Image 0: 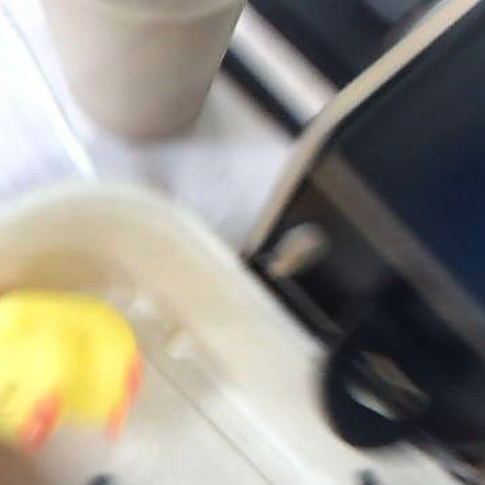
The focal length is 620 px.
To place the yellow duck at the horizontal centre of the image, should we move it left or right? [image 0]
right

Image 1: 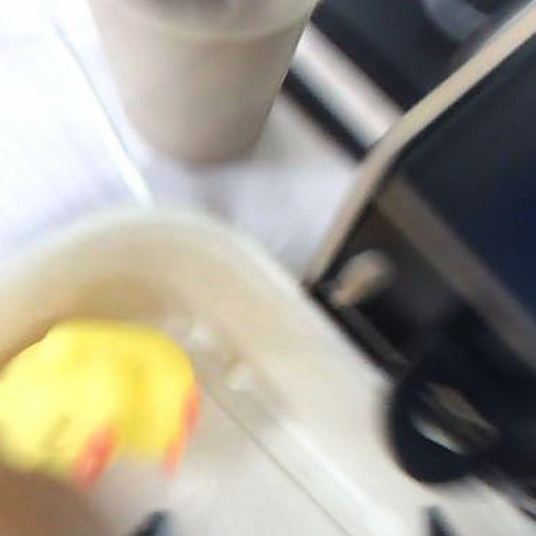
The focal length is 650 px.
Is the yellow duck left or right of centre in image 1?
left

